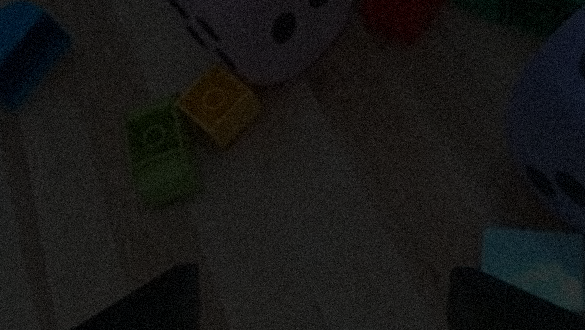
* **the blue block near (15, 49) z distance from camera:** 367 millimetres
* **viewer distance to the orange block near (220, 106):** 308 millimetres
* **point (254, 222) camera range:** 297 millimetres
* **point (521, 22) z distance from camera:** 303 millimetres
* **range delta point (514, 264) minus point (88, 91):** -135 millimetres
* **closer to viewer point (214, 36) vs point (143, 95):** point (214, 36)
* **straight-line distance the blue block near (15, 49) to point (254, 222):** 201 millimetres
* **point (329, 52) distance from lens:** 333 millimetres
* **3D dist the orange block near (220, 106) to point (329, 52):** 72 millimetres
